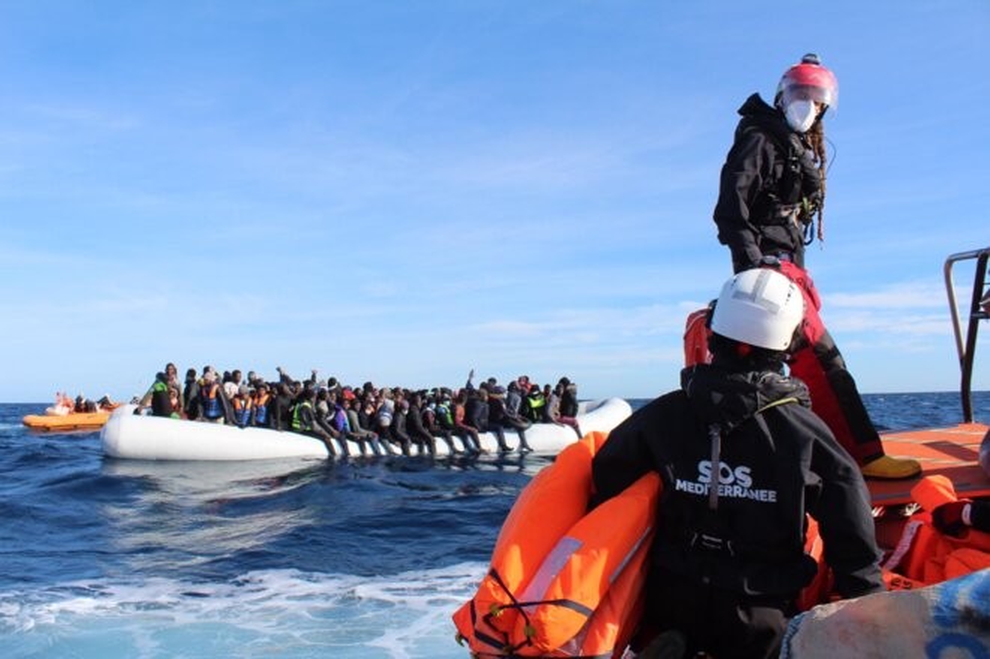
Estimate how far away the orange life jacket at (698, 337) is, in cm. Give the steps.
Opposite edges: (696, 310), (696, 365)
True span ≈ 22.3 cm
Apparent span = 365 − 310 = 55 px
Focal length ≈ 880 px
Depth = focal length × true span ÷ apparent span = 880 × 22.3 ÷ 55 = 356.8 cm
